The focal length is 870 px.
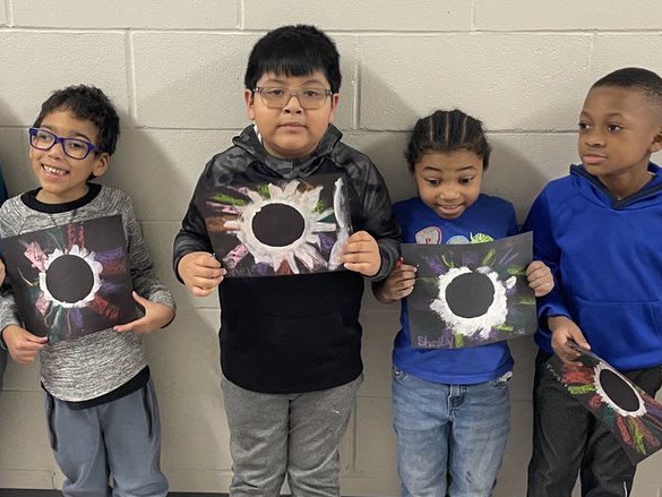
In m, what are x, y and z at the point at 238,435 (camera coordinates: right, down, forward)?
(-0.20, 0.41, 1.90)

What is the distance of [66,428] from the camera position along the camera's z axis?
1.91 m

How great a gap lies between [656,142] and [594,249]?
0.80 feet

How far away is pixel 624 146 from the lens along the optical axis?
1735mm

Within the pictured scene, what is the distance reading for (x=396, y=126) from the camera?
1895 mm

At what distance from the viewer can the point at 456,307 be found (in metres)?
1.80

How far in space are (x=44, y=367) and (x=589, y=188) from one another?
1223 millimetres

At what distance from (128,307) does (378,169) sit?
0.62m

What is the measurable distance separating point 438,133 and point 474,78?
183mm

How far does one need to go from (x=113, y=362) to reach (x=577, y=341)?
0.98m

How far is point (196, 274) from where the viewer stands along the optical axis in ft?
5.53

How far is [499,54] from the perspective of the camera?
1849 mm

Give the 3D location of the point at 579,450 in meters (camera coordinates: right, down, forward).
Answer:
(0.54, 0.44, 1.97)

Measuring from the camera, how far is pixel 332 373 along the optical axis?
181cm

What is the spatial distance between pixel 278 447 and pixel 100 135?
0.77m

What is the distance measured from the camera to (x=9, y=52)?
5.98ft

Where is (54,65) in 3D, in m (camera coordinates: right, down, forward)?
(-0.60, -0.40, 1.83)

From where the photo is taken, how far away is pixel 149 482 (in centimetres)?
199
